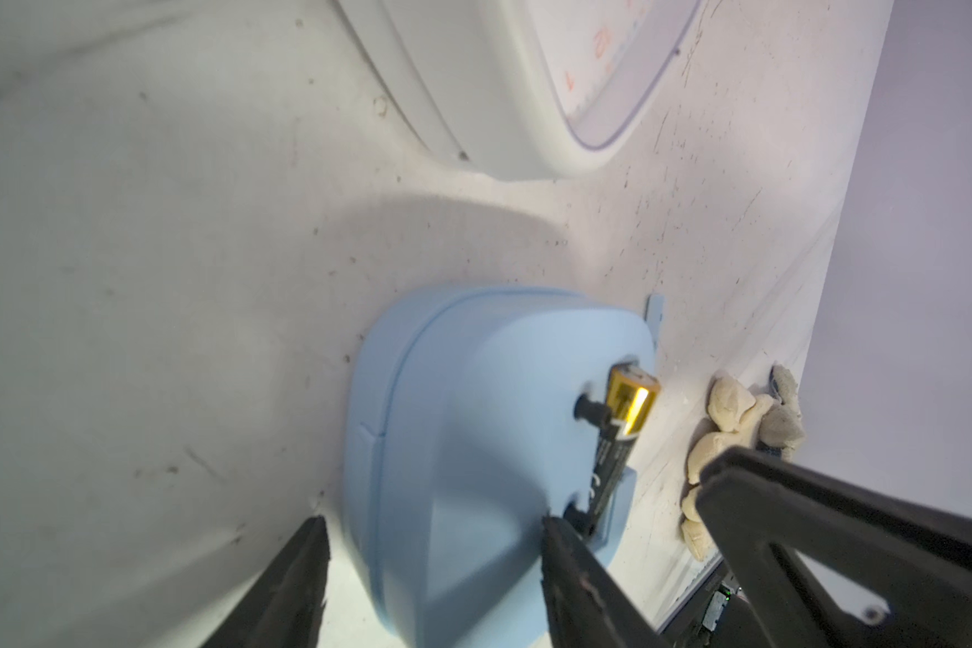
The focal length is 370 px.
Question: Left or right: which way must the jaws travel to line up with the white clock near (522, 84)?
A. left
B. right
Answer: B

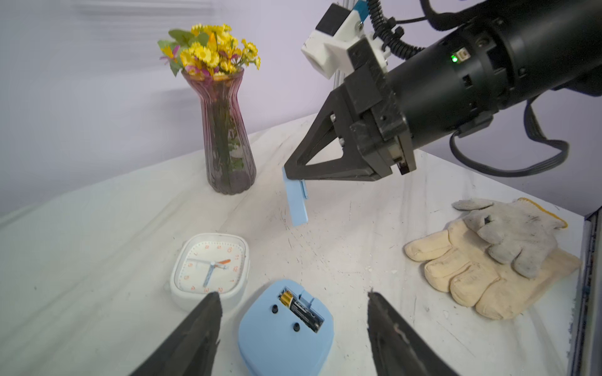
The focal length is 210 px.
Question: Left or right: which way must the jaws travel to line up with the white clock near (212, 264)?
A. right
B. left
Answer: B

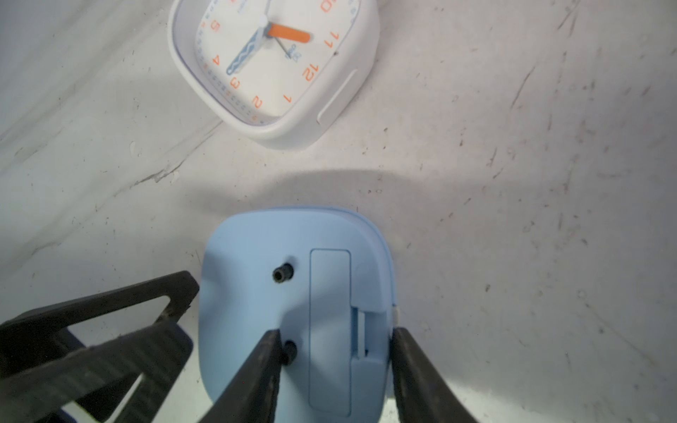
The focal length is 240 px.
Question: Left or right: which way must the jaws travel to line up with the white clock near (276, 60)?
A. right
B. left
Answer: B

